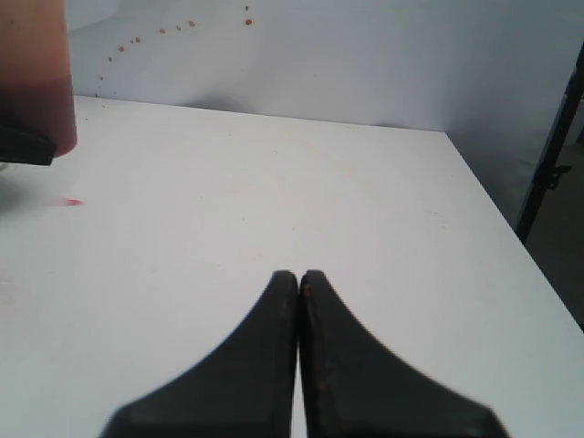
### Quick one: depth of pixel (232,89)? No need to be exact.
71 centimeters

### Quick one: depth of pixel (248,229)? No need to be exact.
45 centimeters

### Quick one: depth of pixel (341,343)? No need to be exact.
8 centimeters

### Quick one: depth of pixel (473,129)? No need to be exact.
72 centimeters

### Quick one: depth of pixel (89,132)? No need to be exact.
60 centimeters

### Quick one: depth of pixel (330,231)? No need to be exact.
47 centimeters

